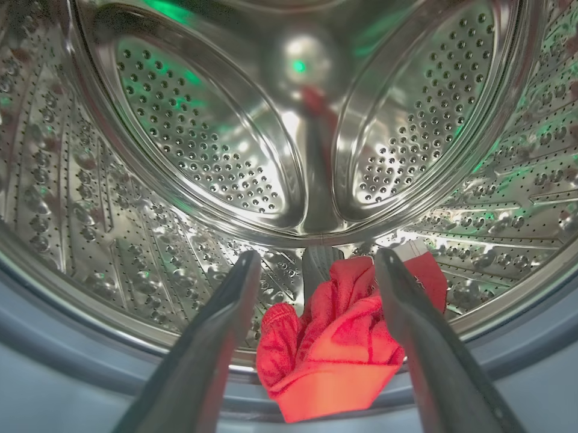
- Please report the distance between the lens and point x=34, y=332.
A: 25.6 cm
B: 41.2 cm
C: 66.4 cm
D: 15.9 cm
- D
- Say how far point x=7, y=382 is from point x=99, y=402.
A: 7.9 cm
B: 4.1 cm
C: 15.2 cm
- B
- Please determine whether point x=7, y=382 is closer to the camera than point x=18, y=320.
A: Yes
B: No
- A
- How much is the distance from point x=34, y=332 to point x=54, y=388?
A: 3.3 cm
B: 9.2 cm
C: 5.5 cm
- A
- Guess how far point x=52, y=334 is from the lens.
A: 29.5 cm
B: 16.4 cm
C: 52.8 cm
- B
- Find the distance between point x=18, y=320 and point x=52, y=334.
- 1.7 cm
